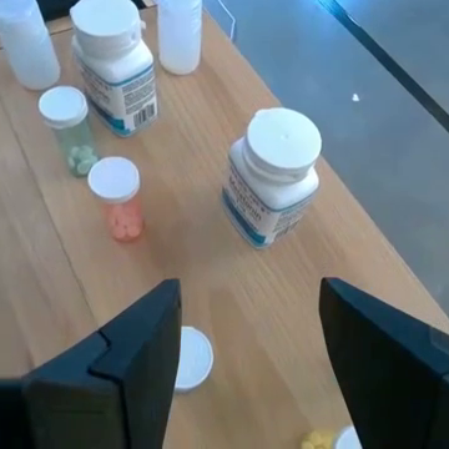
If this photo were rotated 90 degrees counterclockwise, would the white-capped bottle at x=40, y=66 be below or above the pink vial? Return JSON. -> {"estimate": "below"}
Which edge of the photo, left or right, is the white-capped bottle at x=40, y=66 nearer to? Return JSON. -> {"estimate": "left"}
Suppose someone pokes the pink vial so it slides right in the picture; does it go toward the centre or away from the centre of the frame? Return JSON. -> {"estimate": "toward the centre"}
